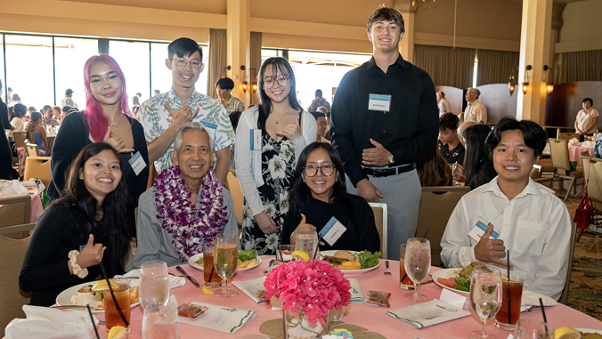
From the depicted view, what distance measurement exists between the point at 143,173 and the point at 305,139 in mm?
952

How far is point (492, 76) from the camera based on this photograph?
16516 mm

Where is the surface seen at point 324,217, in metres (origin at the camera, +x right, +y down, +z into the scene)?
(0.13, 0.26, 2.47)

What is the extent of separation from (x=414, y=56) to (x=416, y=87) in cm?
1331

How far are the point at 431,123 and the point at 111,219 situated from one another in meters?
1.86

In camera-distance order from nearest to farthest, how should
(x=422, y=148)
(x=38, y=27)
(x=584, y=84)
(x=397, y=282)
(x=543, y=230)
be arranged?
(x=397, y=282), (x=543, y=230), (x=422, y=148), (x=38, y=27), (x=584, y=84)

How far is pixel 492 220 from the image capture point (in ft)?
7.16

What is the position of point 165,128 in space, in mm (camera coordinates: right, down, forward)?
(-847, -256, 2887)

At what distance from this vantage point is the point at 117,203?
215cm

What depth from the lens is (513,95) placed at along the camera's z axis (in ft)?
45.9

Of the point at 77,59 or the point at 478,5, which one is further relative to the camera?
the point at 478,5

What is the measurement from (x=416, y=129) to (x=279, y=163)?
857 millimetres

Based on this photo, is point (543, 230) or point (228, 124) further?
point (228, 124)

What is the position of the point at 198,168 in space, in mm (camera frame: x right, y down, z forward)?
(-509, -4, 2289)

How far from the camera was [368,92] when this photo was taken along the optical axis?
280 cm

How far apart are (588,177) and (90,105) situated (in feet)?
16.5

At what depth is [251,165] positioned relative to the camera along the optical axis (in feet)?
9.04

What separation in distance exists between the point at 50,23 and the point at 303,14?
6.85 m

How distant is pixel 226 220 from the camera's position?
7.67 ft

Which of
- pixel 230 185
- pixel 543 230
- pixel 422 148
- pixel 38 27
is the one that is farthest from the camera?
pixel 38 27

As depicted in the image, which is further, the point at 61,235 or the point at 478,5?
the point at 478,5

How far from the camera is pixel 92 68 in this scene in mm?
2451

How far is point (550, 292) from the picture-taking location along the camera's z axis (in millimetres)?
1874
